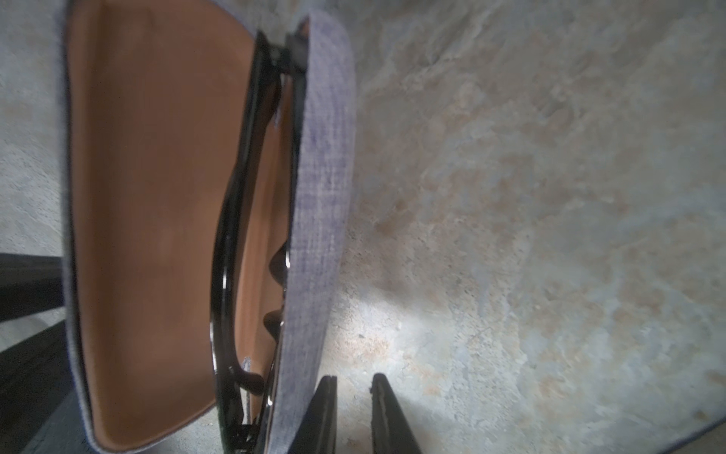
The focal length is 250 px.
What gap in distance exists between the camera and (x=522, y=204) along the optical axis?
4.02 inches

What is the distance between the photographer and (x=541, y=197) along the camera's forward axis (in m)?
0.100

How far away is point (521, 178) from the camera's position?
100 mm

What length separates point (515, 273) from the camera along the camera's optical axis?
109 millimetres

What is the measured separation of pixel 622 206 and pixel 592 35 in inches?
2.24

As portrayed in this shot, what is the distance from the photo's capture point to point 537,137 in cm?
9.6

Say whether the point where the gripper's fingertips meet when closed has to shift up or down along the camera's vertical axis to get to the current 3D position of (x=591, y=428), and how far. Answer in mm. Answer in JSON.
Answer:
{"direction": "down", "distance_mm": 32}

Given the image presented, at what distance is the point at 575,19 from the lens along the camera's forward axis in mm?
85

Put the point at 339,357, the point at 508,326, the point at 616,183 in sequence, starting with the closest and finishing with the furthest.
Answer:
the point at 616,183
the point at 508,326
the point at 339,357

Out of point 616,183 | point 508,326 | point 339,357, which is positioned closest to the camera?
point 616,183

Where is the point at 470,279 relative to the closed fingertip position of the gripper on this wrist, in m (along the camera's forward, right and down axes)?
(0.018, 0.051, -0.033)

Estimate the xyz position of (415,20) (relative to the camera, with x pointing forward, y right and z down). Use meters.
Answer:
(0.096, 0.023, -0.076)

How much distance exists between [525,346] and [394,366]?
62 mm

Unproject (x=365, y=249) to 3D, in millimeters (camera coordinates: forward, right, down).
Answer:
(121, 6, 6)

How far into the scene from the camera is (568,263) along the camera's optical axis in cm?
10.3

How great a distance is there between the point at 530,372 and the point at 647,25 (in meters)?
0.127

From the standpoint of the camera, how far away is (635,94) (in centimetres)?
8.6

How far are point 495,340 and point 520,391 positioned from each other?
0.028m

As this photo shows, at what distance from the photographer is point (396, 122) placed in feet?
0.347

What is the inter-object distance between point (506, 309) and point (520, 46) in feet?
0.316

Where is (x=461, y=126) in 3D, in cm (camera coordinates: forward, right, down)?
(10.1, 4.3, -4.1)

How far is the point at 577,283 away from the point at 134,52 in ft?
0.540

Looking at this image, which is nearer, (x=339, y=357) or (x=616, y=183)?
(x=616, y=183)

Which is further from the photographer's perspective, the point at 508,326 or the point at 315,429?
the point at 508,326

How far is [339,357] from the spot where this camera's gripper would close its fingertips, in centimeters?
4.6

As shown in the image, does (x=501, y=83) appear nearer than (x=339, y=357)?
Yes

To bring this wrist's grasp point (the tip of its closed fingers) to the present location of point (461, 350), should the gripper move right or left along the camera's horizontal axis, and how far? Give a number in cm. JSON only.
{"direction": "right", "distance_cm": 5.1}
